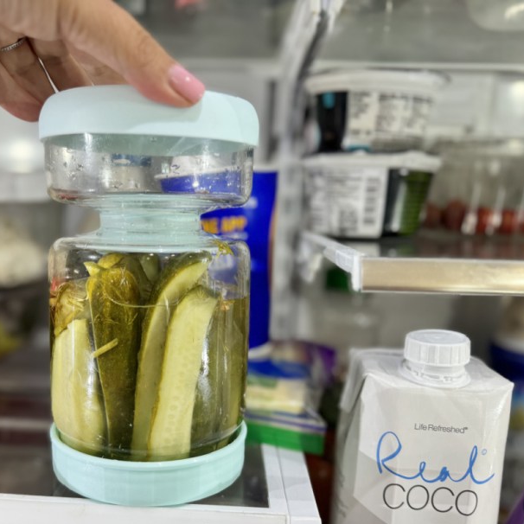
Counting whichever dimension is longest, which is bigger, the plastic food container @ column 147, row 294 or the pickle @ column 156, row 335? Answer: The plastic food container
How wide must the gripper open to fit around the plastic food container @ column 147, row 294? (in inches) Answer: ~3.8 inches
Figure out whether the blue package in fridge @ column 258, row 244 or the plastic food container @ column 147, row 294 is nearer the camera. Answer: The plastic food container
